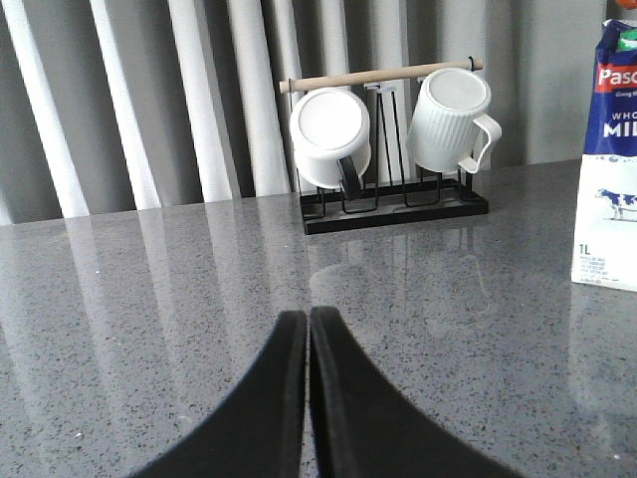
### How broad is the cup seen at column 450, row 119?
About 9.9 cm.

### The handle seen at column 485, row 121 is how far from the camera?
About 53.1 cm.

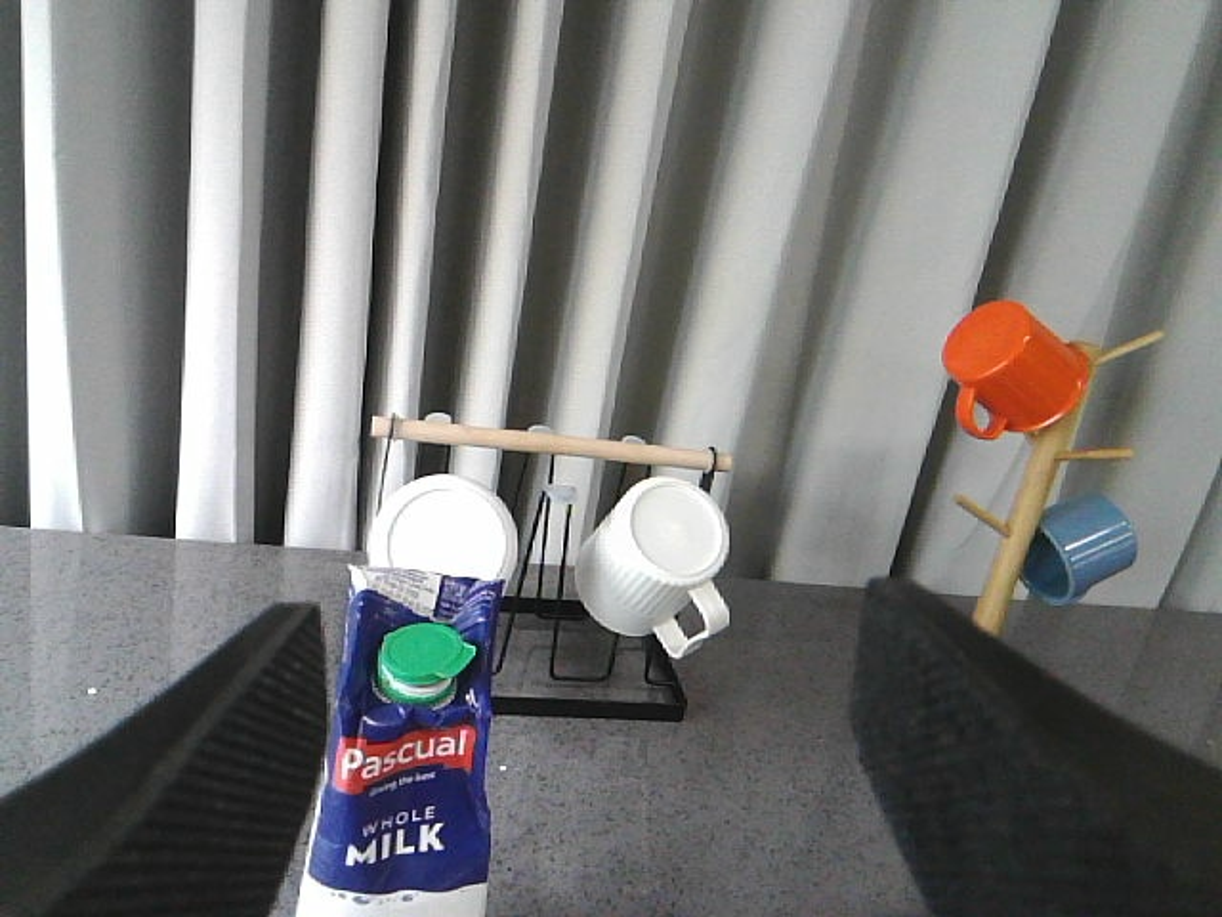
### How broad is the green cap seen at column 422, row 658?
About 3.2 cm.

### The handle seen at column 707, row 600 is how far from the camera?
About 59.2 cm.

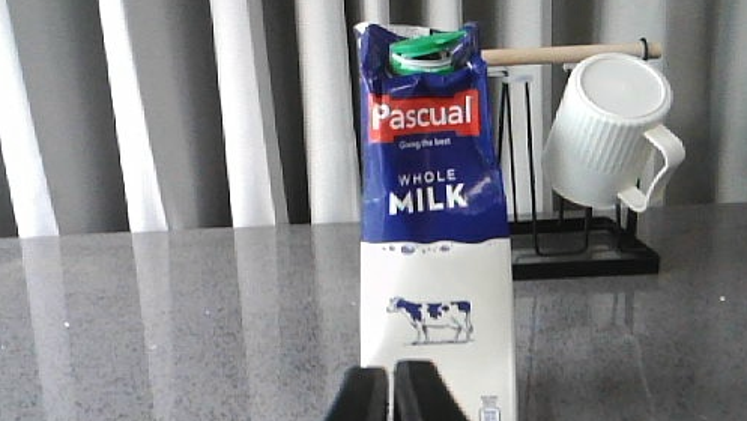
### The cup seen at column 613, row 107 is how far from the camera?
About 54.5 cm.

